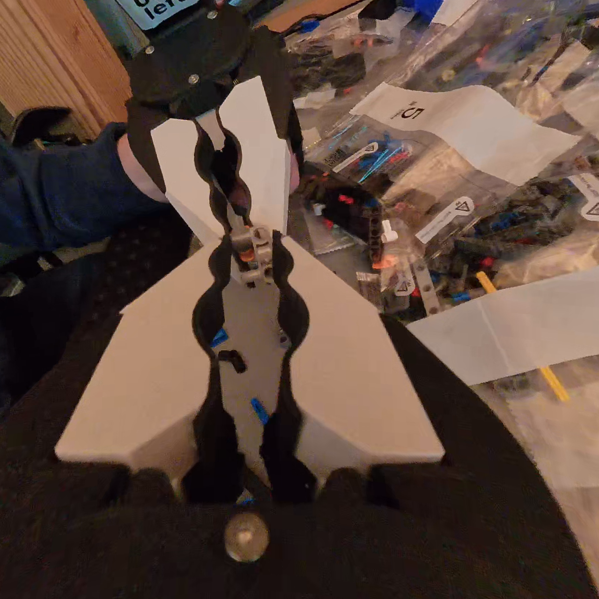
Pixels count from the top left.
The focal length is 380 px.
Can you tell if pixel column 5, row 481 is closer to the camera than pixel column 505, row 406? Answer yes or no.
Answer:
yes
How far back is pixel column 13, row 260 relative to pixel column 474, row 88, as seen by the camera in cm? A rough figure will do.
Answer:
38cm
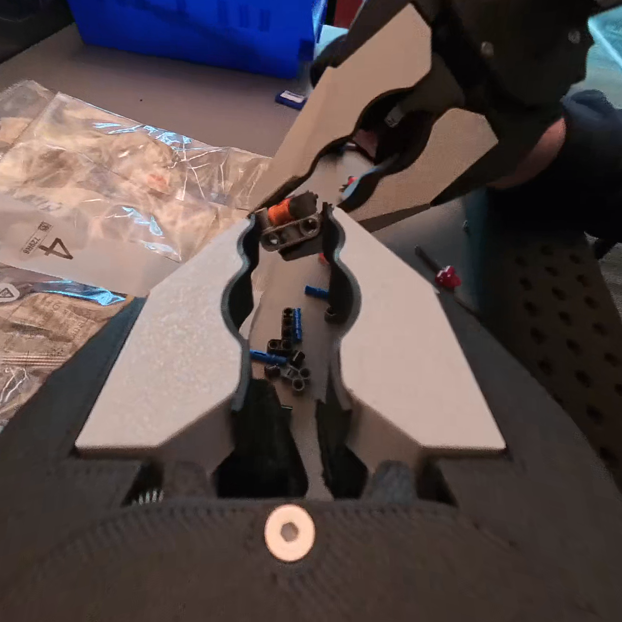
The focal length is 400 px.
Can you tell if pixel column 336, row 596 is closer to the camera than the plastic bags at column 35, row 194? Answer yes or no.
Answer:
yes
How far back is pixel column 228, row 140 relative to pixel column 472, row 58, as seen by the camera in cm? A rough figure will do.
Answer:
21cm
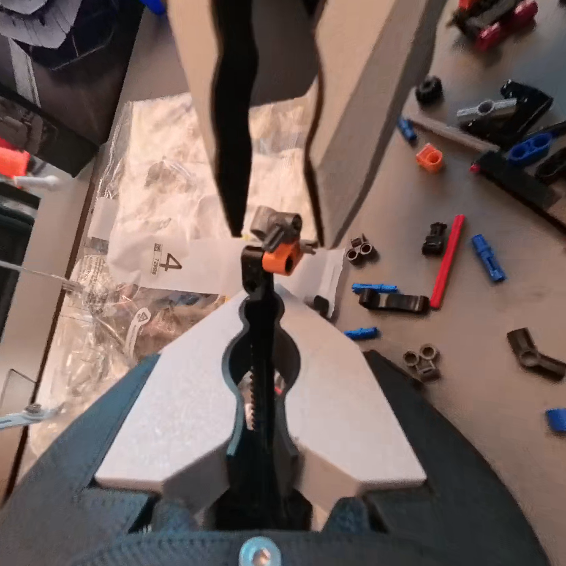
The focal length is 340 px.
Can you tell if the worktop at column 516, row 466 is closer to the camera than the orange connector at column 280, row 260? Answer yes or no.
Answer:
no
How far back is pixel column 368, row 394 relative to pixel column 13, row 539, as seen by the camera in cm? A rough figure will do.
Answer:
3cm
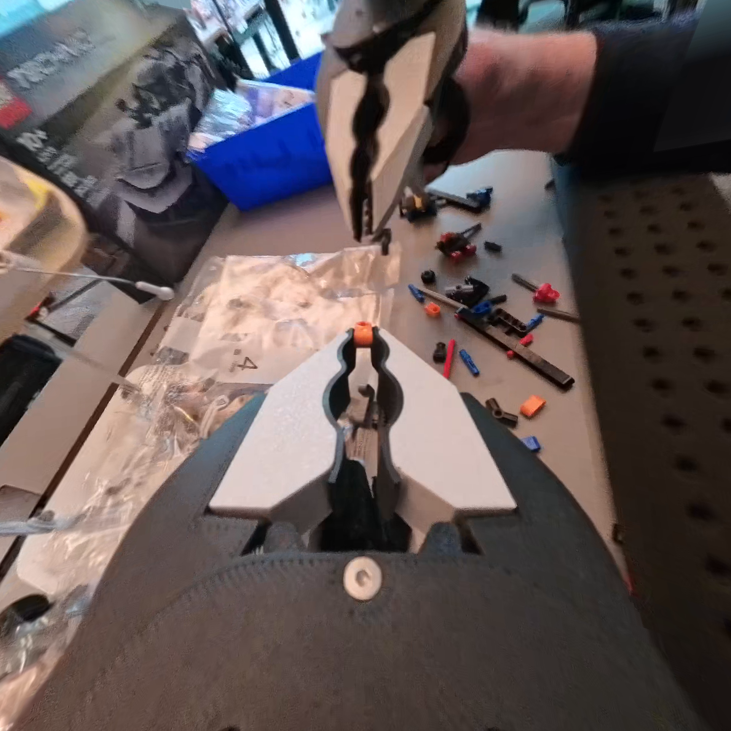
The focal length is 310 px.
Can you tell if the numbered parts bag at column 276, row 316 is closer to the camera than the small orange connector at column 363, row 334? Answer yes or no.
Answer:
no
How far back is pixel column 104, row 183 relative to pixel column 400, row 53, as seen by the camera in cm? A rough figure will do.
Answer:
22cm
